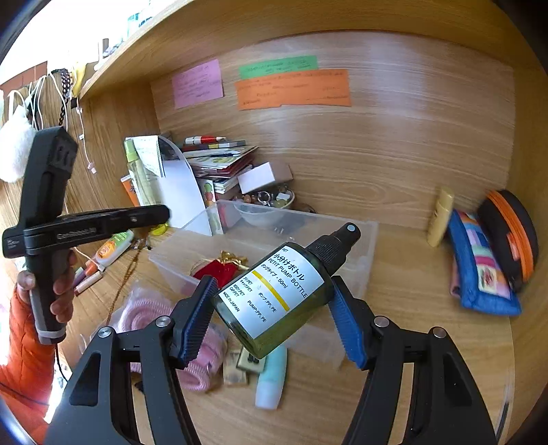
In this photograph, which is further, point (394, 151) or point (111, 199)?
point (111, 199)

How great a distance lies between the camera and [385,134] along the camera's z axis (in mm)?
281

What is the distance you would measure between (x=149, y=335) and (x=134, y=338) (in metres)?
0.011

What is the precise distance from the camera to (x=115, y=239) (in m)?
0.378

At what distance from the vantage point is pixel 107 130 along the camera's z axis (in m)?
0.338

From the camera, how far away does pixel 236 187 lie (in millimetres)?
379

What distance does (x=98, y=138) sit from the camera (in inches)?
12.72

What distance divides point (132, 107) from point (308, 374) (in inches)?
24.34

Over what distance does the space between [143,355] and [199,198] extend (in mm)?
335

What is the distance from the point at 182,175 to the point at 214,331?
0.876ft

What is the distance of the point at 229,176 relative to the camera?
0.345 meters

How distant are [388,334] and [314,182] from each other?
0.350 metres

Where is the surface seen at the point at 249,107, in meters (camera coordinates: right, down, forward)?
(-0.041, -0.227, 0.356)

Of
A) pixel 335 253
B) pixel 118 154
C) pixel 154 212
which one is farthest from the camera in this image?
pixel 118 154

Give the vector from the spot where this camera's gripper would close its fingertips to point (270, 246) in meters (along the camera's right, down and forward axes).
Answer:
(-0.002, -0.003, 0.228)

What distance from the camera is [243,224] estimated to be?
37.9cm

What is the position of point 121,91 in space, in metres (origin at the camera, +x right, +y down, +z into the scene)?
(-0.357, -0.327, 0.332)

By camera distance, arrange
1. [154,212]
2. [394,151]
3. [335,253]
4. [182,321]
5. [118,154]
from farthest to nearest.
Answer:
[118,154]
[394,151]
[154,212]
[335,253]
[182,321]

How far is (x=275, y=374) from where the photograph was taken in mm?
169

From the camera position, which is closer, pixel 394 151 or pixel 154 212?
pixel 154 212

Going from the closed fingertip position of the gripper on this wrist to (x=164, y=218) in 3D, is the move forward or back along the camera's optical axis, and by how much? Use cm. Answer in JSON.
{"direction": "forward", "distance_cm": 5.9}

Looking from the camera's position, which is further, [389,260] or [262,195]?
[262,195]

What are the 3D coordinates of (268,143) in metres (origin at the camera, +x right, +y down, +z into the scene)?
(-0.004, -0.160, 0.386)

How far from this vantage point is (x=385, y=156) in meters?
0.300

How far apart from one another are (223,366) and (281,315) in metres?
0.155

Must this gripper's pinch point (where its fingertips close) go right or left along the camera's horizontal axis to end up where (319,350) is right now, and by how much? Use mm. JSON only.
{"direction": "right", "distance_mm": 44}

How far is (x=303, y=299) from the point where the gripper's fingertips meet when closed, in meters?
0.040
